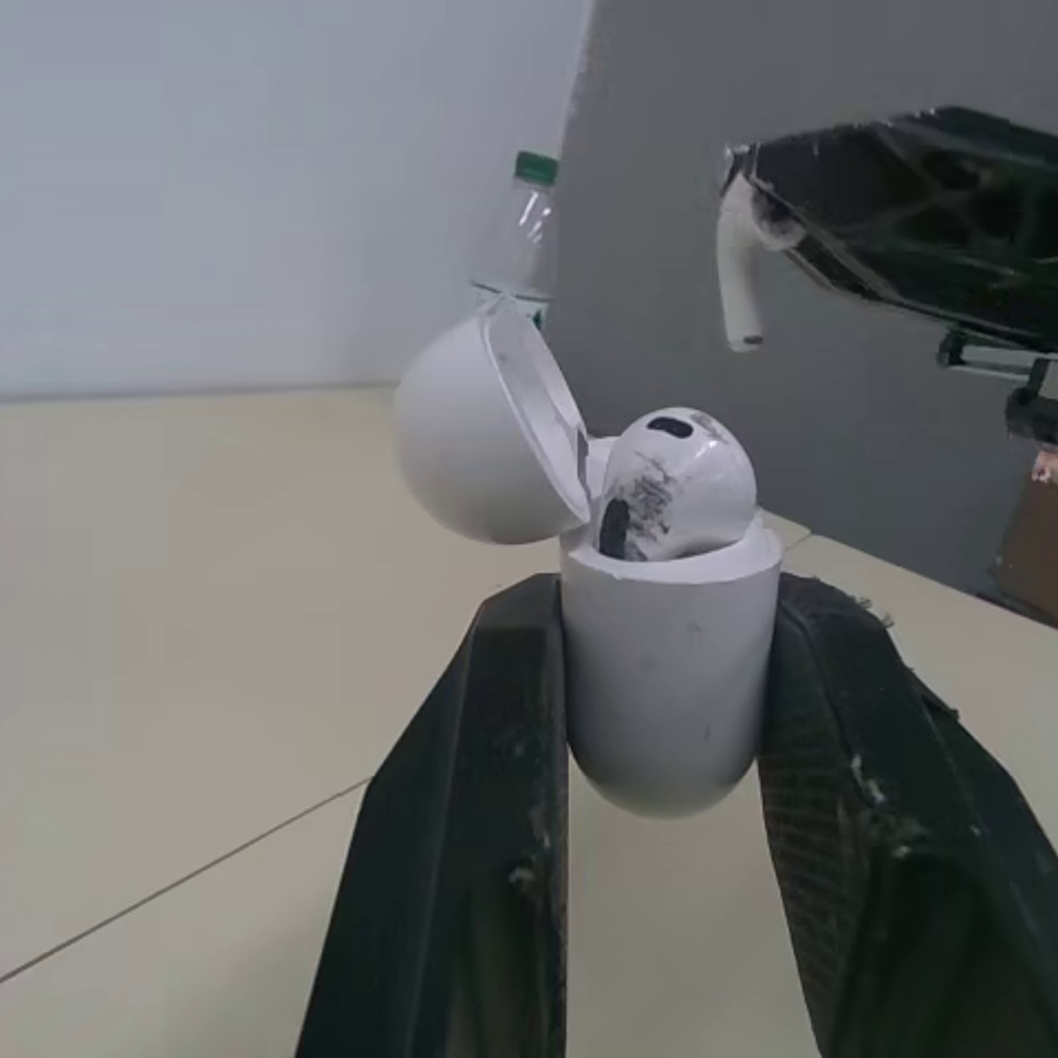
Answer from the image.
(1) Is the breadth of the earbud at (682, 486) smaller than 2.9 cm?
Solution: yes
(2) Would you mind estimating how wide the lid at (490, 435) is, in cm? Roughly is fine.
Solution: 2
